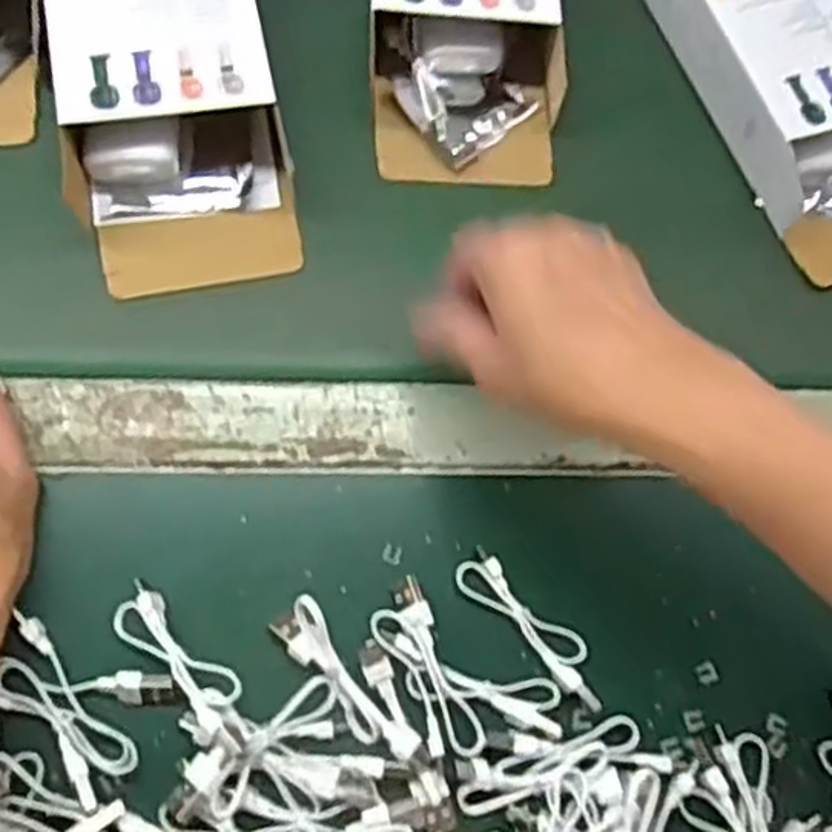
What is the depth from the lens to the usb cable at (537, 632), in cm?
40.3
